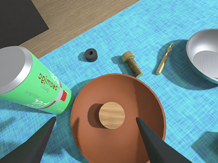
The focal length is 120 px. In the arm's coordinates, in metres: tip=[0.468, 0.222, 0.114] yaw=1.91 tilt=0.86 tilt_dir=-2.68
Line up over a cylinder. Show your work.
Cylinder: pixel (111, 115)
Spot straight below the gripper: (102, 122)
Error right in the image ~ 0.015 m
Error up in the image ~ 0.010 m
Image right, in the arm's axes = (cos(yaw), sin(yaw)) = (cos(1.91), sin(1.91)) = (-0.333, 0.943)
Image up, in the arm's axes = (-sin(yaw), cos(yaw)) = (-0.943, -0.333)
Move = error right * image right + error up * image up = 0.015 * (-0.333, 0.943) + 0.010 * (-0.943, -0.333) = (-0.014, 0.011) m
Goal = tip + move = (0.468, 0.222) + (-0.014, 0.011) = (0.454, 0.233) m
Distance to move = sqrt((-0.014)**2 + 0.011**2) = 0.018 m
Lined up before the move (within 0.02 m)? 0.018 < 0.02, so yes
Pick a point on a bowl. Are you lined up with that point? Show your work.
Bowl: pixel (123, 137)
Spot straight below the gripper: (102, 122)
Error right in the image ~ 0.032 m
Error up in the image ~ -0.020 m
Image right, in the arm's axes = (cos(yaw), sin(yaw)) = (cos(1.91), sin(1.91)) = (-0.333, 0.943)
Image up, in the arm's axes = (-sin(yaw), cos(yaw)) = (-0.943, -0.333)
Move = error right * image right + error up * image up = 0.032 * (-0.333, 0.943) + (-0.020) * (-0.943, -0.333) = (0.008, 0.037) m
Goal = tip + move = (0.468, 0.222) + (0.008, 0.037) = (0.476, 0.259) m
Distance to move = sqrt(0.008**2 + 0.037**2) = 0.038 m
Lined up (within 0.02 m)? 0.038 >= 0.02, so no
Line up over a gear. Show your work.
Gear: pixel (91, 57)
Spot straight below the gripper: (102, 122)
Error right in the image ~ -0.023 m
Error up in the image ~ 0.125 m
Image right, in the arm's axes = (cos(yaw), sin(yaw)) = (cos(1.91), sin(1.91)) = (-0.333, 0.943)
Image up, in the arm's axes = (-sin(yaw), cos(yaw)) = (-0.943, -0.333)
Move = error right * image right + error up * image up = -0.023 * (-0.333, 0.943) + 0.125 * (-0.943, -0.333) = (-0.110, -0.063) m
Goal = tip + move = (0.468, 0.222) + (-0.110, -0.063) = (0.358, 0.159) m
Distance to move = sqrt((-0.110)**2 + (-0.063)**2) = 0.127 m
Lined up before the move (within 0.02 m)? 0.127 >= 0.02, so no
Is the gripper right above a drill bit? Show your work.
Drill bit: pixel (164, 60)
Spot straight below the gripper: (102, 122)
Error right in the image ~ 0.120 m
Error up in the image ~ 0.112 m
Image right, in the arm's axes = (cos(yaw), sin(yaw)) = (cos(1.91), sin(1.91)) = (-0.333, 0.943)
Image up, in the arm's axes = (-sin(yaw), cos(yaw)) = (-0.943, -0.333)
Move = error right * image right + error up * image up = 0.120 * (-0.333, 0.943) + 0.112 * (-0.943, -0.333) = (-0.146, 0.076) m
Goal = tip + move = (0.468, 0.222) + (-0.146, 0.076) = (0.322, 0.298) m
Distance to move = sqrt((-0.146)**2 + 0.076**2) = 0.165 m
Lined up (within 0.02 m)? 0.165 >= 0.02, so no
